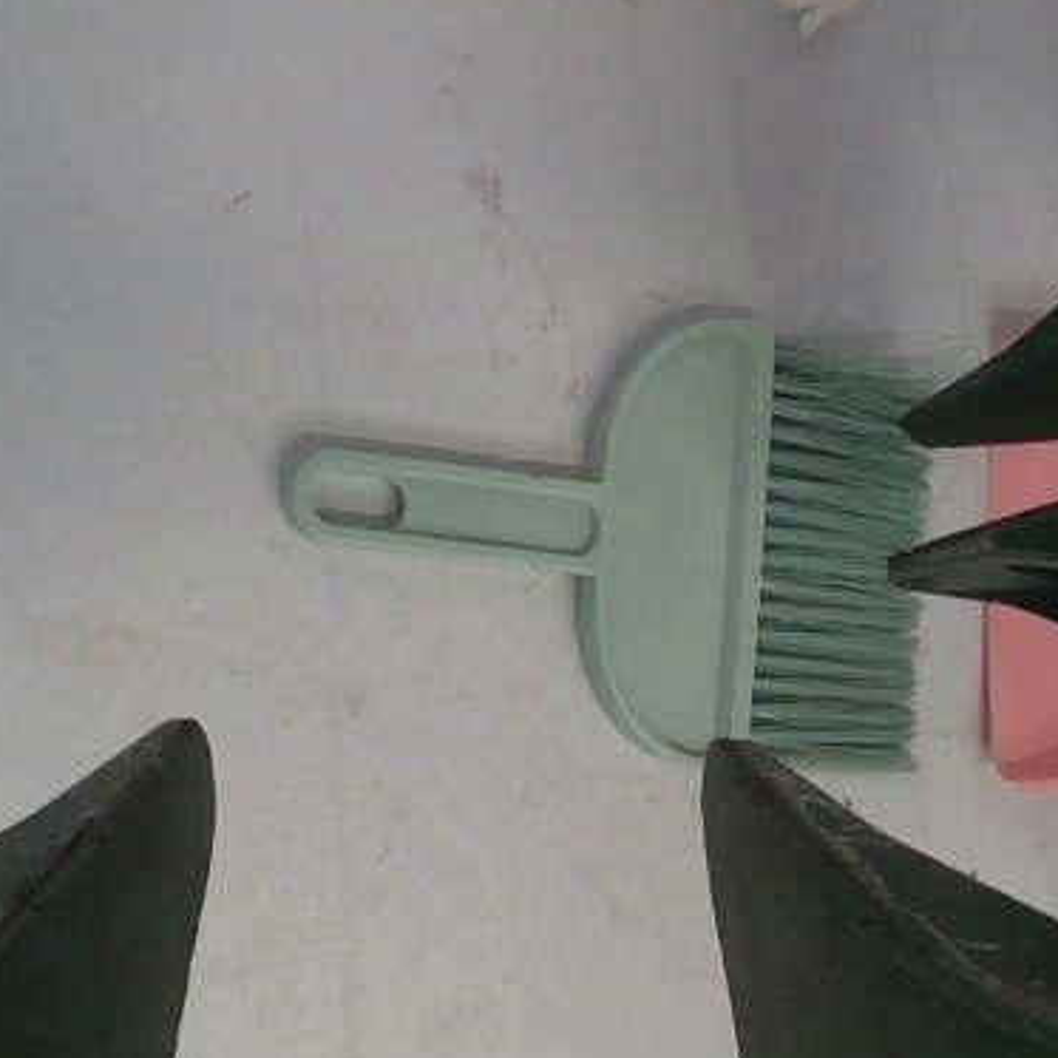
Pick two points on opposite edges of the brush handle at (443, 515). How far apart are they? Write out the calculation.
True size ≈ 2.1 cm
Edges: (438, 554), (450, 464)
Apparent size = √((450 - 438)² + (554 - 464)²) = 91 px
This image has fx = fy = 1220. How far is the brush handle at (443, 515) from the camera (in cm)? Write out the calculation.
Depth = focal length × true size / apparent size = 1220 × 2.1 / 91 = 28.2 cm
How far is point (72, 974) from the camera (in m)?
0.099
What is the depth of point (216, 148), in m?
0.260
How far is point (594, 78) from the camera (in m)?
0.307
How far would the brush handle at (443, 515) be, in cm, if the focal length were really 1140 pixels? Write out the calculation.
Depth = focal length × true size / apparent size = 1140 × 2.1 / 91 = 26.3 cm
